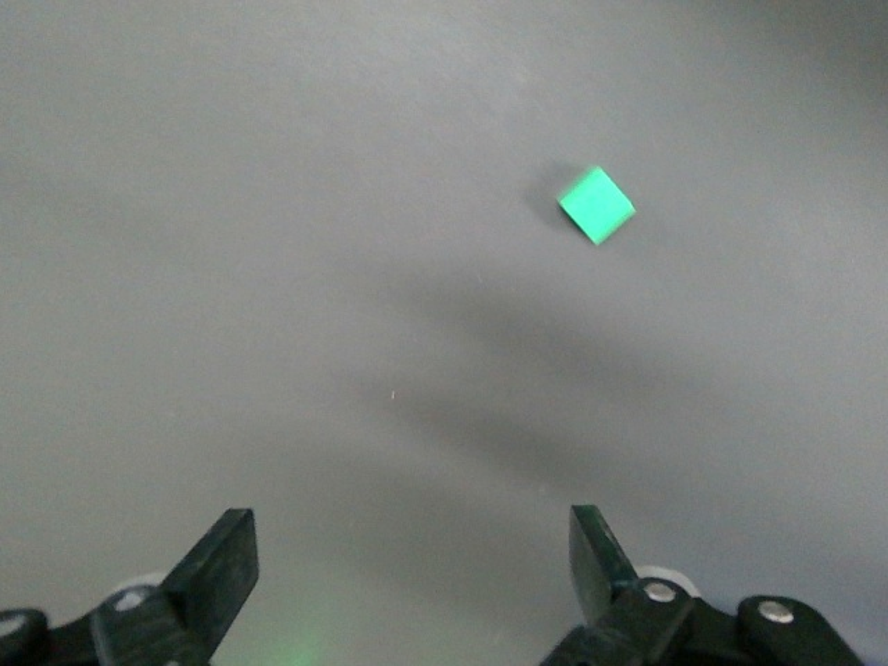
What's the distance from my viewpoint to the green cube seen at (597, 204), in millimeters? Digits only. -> 396
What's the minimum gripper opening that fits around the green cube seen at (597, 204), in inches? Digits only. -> 1.8
